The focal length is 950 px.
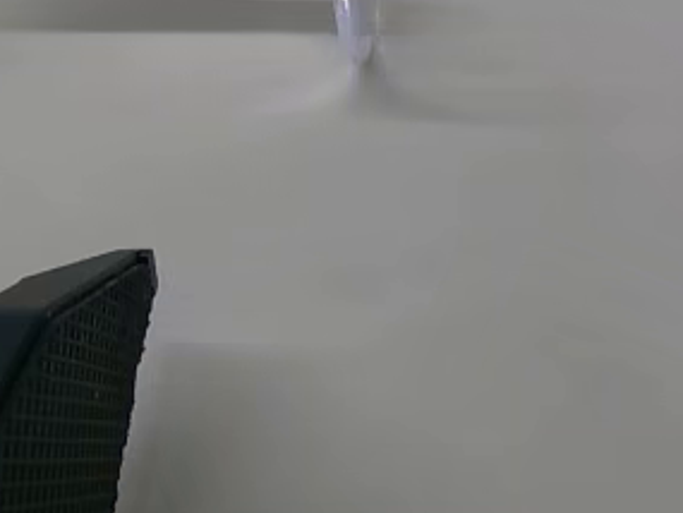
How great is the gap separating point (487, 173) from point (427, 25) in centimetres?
4.4

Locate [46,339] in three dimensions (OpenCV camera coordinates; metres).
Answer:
(-0.023, 0.006, 0.074)

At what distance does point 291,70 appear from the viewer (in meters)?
0.169

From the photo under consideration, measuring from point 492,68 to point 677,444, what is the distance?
0.082 metres

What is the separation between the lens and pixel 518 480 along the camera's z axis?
0.353ft

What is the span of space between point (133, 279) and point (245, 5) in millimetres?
102

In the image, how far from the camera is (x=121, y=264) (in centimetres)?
9.4

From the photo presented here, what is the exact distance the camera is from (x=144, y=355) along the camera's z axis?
0.394 feet

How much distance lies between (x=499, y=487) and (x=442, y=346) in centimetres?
2.1

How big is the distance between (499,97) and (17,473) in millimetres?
115

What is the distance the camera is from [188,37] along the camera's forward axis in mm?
175

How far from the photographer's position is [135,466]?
0.108 metres

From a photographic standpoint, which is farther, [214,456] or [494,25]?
[494,25]

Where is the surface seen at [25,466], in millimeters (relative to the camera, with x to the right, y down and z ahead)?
(-23, 15, 69)

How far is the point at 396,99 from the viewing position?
0.163 meters

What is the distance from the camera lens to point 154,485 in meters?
0.107

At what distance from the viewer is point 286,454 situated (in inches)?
4.35

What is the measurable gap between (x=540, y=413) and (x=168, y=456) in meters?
0.044

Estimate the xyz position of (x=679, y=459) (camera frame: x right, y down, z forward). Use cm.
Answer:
(3.8, 2.3, 10.7)
